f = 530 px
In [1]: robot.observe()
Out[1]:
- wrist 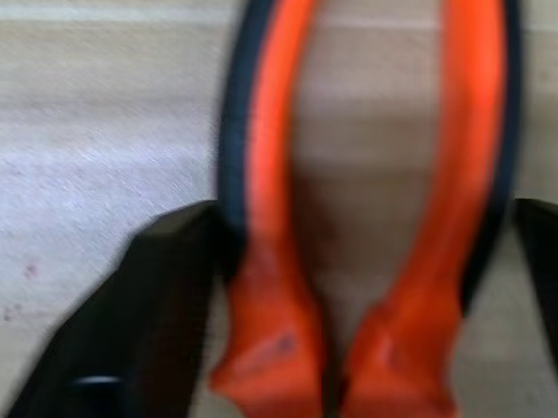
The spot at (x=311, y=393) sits 9.0 cm from the camera.
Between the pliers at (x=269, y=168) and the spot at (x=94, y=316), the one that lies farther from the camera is the pliers at (x=269, y=168).
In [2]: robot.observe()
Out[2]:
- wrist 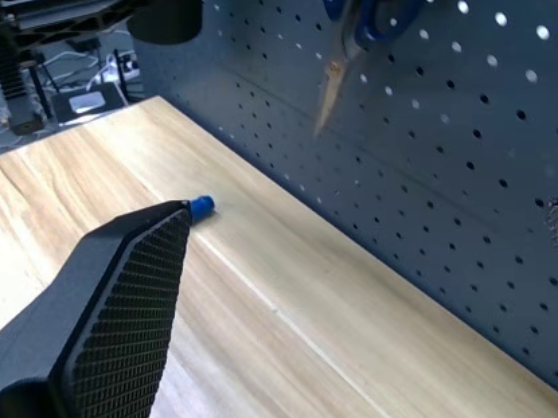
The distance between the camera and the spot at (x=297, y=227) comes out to 49.3 cm.
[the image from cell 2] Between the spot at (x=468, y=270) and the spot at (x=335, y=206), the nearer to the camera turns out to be the spot at (x=468, y=270).
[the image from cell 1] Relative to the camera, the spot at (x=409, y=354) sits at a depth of 9.1 cm.
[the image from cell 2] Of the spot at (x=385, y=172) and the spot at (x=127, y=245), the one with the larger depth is the spot at (x=385, y=172).
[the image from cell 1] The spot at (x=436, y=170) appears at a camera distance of 10.6 cm.
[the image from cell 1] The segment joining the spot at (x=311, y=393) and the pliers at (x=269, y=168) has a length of 3.8 cm.
